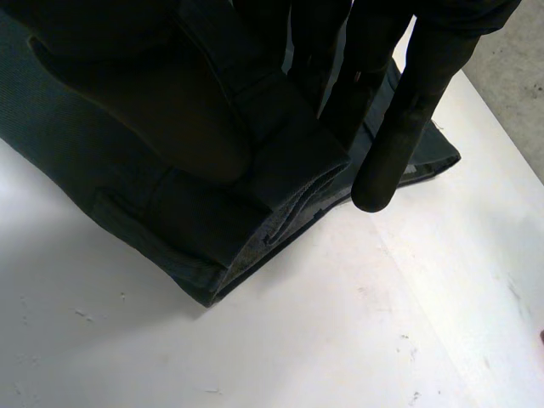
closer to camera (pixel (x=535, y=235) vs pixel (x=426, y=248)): pixel (x=426, y=248)
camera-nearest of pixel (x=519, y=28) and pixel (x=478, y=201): pixel (x=478, y=201)
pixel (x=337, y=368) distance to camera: 18 cm
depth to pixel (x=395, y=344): 22 cm
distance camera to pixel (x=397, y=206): 29 cm
